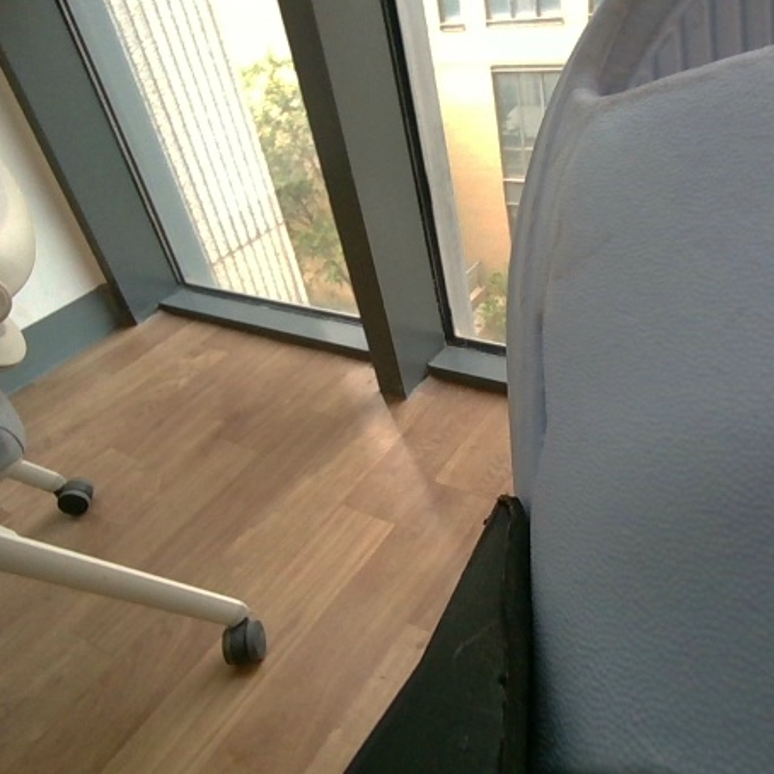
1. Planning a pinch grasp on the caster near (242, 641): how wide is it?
49 mm
